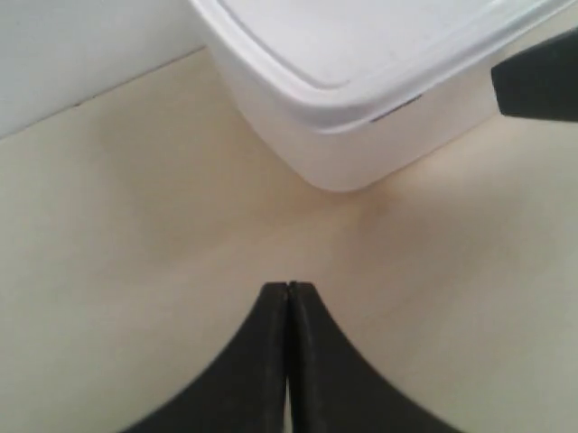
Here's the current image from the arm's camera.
Q1. Depth reading at the wall seen at column 72, row 44? A rough figure will do. Don't use digits.
A1. Two hundred thirty-four millimetres.

Q2. The wall seen at column 72, row 44 and pixel column 534, row 353: distance? A rough figure will do. Don't use digits.
A2. Two hundred fifty-two millimetres.

Q3. Looking at this photo, what's the depth of pixel column 40, row 246? A rough figure will do. Don't use digits.
A3. Two hundred twelve millimetres.

Q4. Give me the range from the camera to pixel column 347, row 308. A rough figure will do. Don't use digits.
A4. One hundred seventy-seven millimetres.

